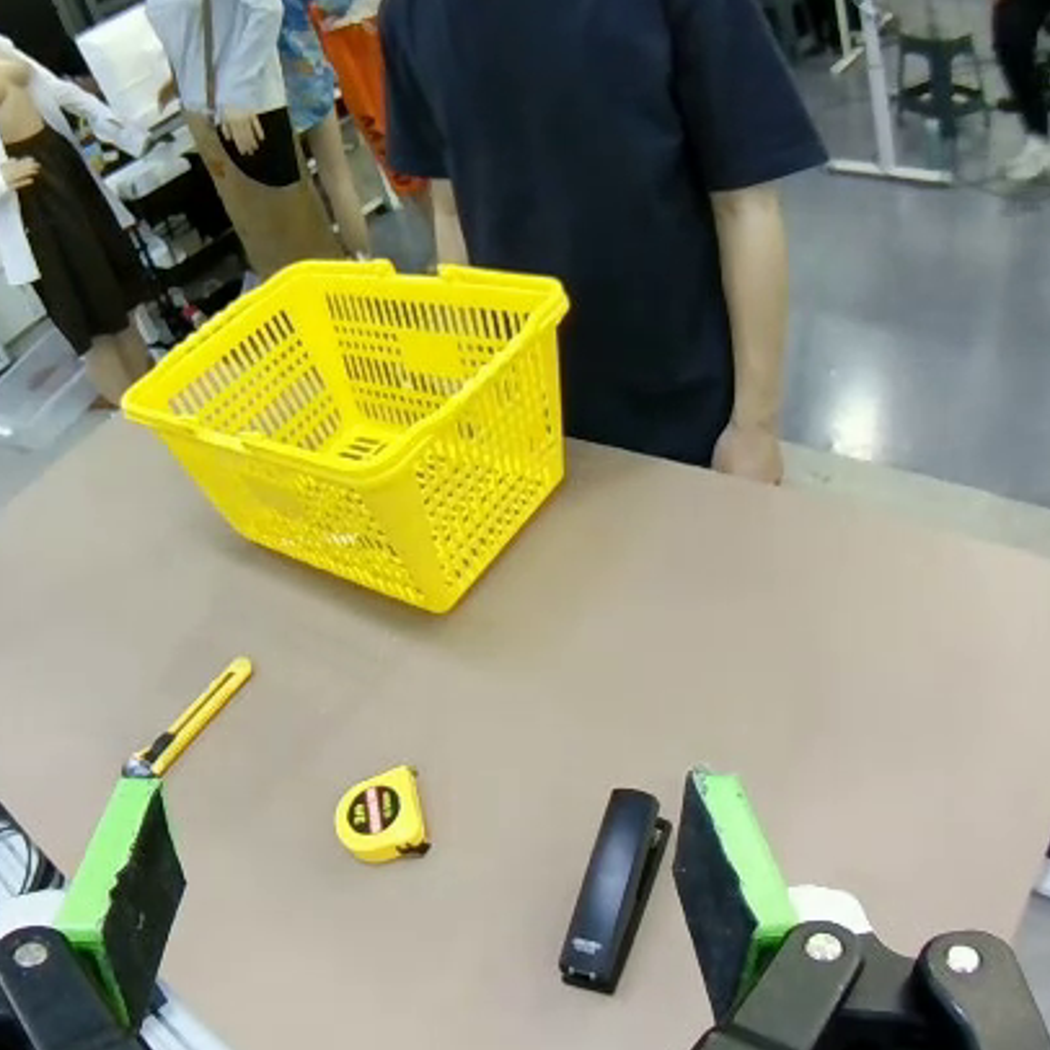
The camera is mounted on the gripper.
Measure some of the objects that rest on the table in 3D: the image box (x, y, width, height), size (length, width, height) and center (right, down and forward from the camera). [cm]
- black stapler: [559, 789, 113, 204]; [11.2, 3.4, 5.3]; [5.9, 21.8, 51.9] cm
- yellow tape measure: [336, 766, 93, 98]; [5.8, 5.8, 2.3]; [-9.2, 20.3, 61.2] cm

